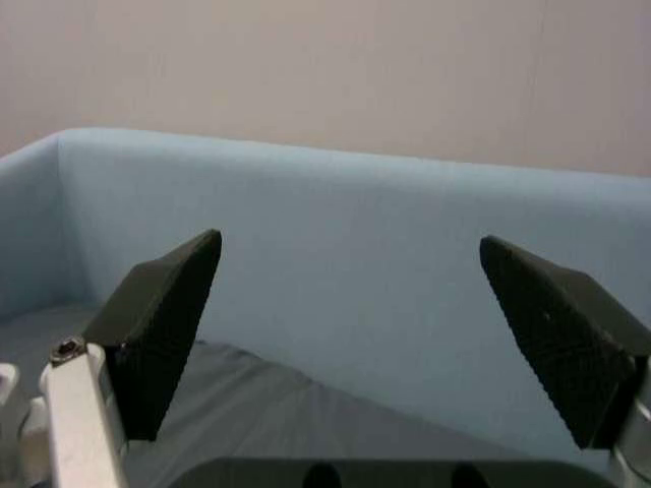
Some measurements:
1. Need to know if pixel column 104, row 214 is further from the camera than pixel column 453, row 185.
yes
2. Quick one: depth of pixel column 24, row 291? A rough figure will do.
862 millimetres.
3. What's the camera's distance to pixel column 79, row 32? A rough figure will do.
It's about 948 millimetres away.
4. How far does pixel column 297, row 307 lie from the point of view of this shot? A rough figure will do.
Approximately 741 millimetres.
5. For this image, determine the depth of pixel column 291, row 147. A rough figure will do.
Around 713 millimetres.
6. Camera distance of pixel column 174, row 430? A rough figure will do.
It's roughly 558 millimetres from the lens.
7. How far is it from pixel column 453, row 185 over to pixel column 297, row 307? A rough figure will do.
I'd say 375 millimetres.
